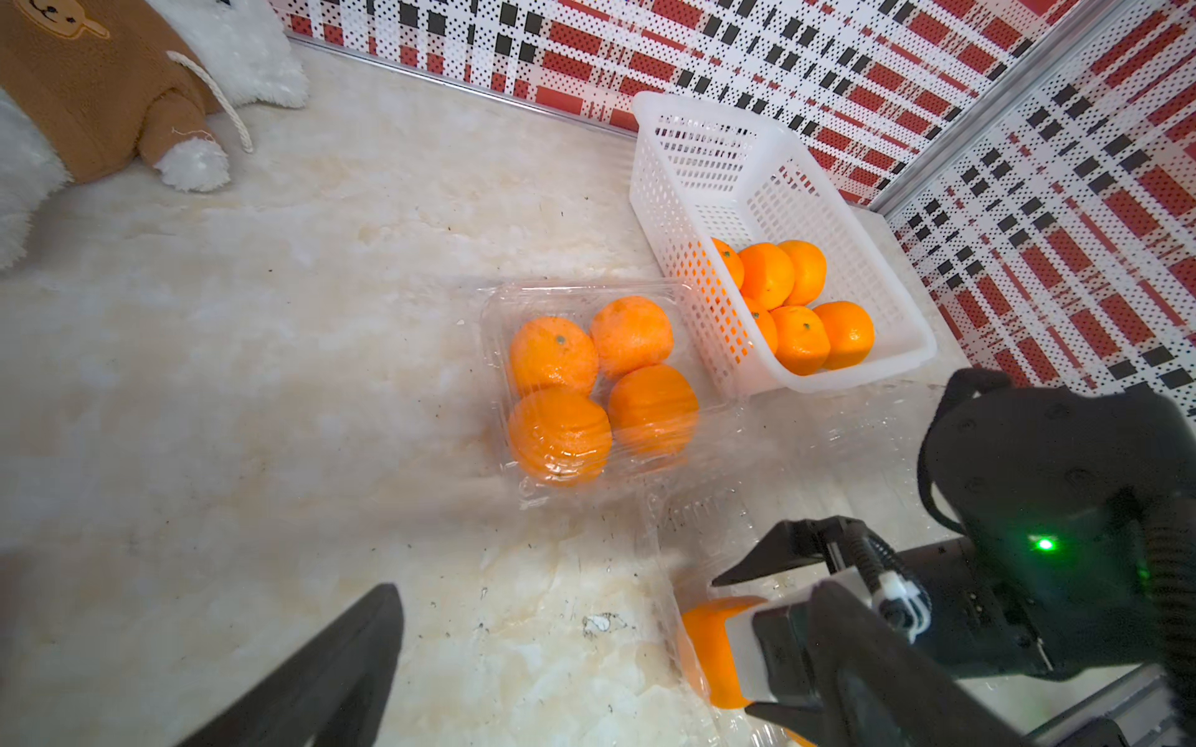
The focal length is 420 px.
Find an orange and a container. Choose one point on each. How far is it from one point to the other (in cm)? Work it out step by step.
Orange: pixel (844, 320), depth ≈ 45.6 cm
Container: pixel (517, 304), depth ≈ 39.1 cm
Difference across the image ≈ 34.2 cm
Depth difference = 45.6 - 39.1 = 6.5 cm
Straight-line distance = sqrt(difference across the image^2 + depth difference^2) = sqrt(34.2^2 + 6.5^2) = 34.8 cm
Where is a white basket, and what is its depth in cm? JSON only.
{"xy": [729, 180], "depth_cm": 59.3}
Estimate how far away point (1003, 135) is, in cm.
68.6
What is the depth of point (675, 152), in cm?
51.8
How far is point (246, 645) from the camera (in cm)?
22.3
